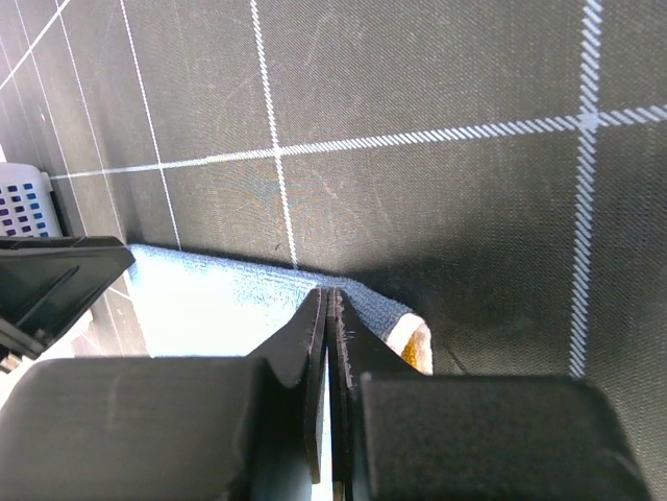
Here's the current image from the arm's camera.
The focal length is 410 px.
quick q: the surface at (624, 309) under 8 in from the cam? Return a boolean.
true

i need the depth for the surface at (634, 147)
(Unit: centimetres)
Around 7.9 cm.

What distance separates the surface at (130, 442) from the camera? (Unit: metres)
Roughly 0.030 m.

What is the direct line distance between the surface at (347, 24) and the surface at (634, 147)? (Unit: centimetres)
About 8.1 cm apart.

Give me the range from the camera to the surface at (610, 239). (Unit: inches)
Looks like 3.4 in.

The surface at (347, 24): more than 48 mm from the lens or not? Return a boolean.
true

